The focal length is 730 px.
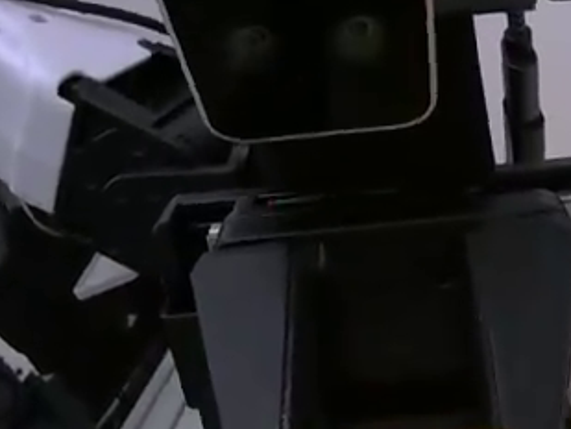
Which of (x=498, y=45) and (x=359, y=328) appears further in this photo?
(x=498, y=45)

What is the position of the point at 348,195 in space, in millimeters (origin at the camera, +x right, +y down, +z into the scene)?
(13, -4, 151)

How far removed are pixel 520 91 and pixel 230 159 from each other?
0.306 ft

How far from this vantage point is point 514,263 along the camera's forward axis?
12.2 centimetres

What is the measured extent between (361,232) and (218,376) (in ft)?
0.126

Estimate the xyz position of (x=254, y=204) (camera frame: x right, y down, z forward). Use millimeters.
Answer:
(-6, -2, 155)

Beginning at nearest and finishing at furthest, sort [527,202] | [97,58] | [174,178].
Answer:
[527,202], [174,178], [97,58]

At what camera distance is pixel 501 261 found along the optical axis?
12.3cm

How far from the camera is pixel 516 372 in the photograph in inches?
4.24

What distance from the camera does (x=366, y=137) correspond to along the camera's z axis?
0.483 feet

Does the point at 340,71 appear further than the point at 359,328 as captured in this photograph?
No

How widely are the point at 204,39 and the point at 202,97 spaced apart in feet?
0.036

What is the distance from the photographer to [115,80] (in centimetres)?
25.2

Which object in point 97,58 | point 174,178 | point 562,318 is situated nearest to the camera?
point 562,318

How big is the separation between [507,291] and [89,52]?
18.8cm

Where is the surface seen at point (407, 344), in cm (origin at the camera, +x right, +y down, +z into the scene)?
(2.4, 2.6, 14.2)

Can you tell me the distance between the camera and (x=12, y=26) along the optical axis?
0.844ft

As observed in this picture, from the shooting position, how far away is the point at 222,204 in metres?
0.162

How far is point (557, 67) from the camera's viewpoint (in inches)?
28.59

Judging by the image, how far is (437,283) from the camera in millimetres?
138

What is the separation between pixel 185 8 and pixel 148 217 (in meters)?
0.135

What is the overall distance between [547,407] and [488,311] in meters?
0.019

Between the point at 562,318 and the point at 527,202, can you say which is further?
the point at 527,202
